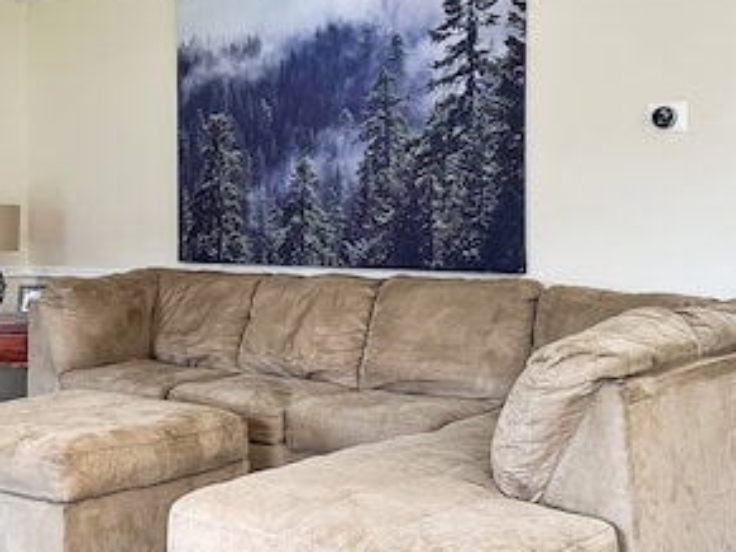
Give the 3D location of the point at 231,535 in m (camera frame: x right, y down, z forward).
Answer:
(-0.31, 0.58, 2.54)

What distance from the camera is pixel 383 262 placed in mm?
4907

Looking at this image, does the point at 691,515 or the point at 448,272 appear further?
the point at 448,272

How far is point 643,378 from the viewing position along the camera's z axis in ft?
8.84

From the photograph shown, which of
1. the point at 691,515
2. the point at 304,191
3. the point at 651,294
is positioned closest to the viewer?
the point at 691,515

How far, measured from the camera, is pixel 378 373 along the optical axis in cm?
444

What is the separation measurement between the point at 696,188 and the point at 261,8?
214 cm

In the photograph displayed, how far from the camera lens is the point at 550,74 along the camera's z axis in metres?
4.42

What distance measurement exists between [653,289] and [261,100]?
6.51ft

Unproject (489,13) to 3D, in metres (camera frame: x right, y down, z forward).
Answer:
(0.47, -1.04, 4.53)

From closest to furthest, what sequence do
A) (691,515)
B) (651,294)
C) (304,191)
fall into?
1. (691,515)
2. (651,294)
3. (304,191)

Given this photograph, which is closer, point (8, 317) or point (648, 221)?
point (648, 221)

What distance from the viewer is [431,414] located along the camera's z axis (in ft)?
13.0

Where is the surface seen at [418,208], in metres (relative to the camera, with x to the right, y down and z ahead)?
(0.20, -0.28, 4.77)

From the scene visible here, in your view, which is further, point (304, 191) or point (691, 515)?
point (304, 191)

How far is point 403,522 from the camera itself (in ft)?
7.99

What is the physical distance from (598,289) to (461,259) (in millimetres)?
632

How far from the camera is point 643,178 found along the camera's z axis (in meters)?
4.24

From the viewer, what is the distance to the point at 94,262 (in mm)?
5910

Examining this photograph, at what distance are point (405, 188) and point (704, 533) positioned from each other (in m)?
2.16

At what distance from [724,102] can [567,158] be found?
1.96ft

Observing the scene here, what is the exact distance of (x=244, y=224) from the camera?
5307 millimetres

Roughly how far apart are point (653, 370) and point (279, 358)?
219 centimetres
